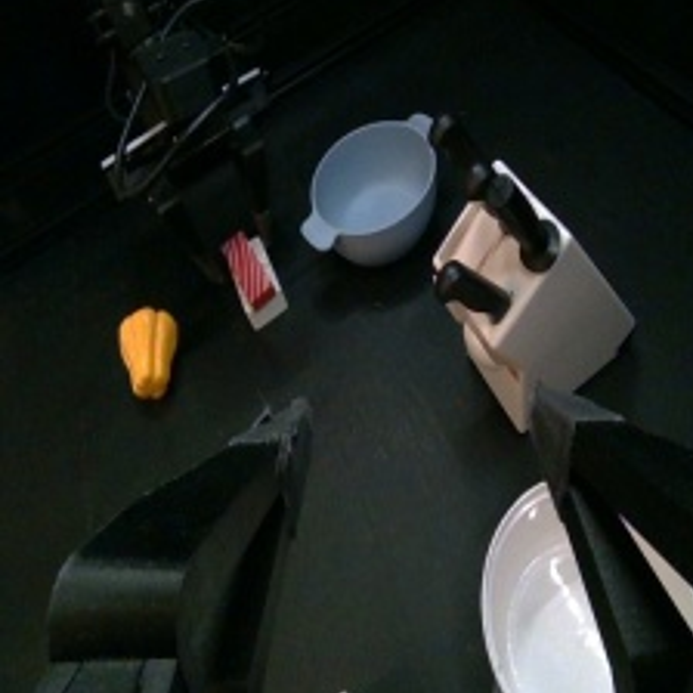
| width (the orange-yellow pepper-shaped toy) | 4.3 centimetres. |
